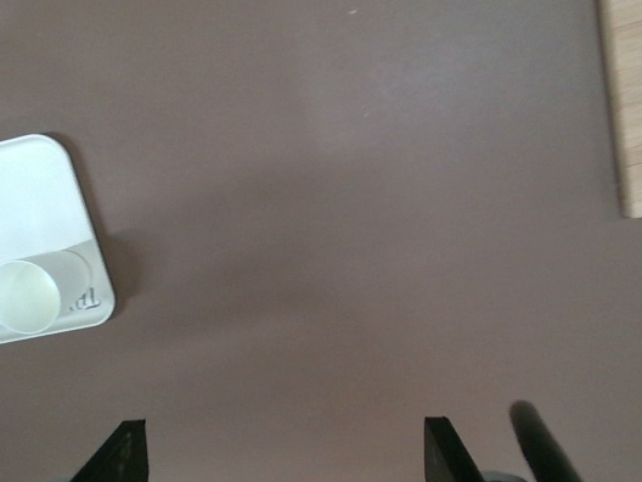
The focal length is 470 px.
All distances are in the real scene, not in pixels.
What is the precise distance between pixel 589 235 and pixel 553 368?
0.515 feet

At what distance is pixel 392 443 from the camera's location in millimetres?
566

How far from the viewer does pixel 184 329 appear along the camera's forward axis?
545mm

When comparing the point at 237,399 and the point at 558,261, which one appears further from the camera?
the point at 237,399

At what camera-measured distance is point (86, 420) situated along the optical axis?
0.577m

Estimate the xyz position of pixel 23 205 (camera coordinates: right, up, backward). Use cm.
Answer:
(-32.9, 4.0, -51.5)

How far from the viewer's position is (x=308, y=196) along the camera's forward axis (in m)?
0.506

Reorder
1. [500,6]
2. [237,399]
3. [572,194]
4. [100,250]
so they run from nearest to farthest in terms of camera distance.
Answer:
1. [500,6]
2. [572,194]
3. [100,250]
4. [237,399]

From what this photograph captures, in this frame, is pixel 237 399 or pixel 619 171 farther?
pixel 237 399

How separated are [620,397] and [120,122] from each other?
0.641 m

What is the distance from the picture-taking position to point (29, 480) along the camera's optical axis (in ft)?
1.972

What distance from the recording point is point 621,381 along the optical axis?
537 millimetres

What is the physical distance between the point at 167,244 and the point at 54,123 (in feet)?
0.568

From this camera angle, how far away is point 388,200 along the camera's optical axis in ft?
1.653

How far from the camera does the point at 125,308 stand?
1.780 ft

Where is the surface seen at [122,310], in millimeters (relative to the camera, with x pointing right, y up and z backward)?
(-232, -82, -543)

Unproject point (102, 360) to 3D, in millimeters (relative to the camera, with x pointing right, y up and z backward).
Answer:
(-264, -145, -559)

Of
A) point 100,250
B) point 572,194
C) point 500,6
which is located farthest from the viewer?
point 100,250

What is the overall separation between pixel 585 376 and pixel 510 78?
34.5 centimetres

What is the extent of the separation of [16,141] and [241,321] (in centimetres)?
30.8

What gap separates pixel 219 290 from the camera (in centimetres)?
53.3

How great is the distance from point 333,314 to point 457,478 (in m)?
0.423

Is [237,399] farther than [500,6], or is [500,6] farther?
[237,399]
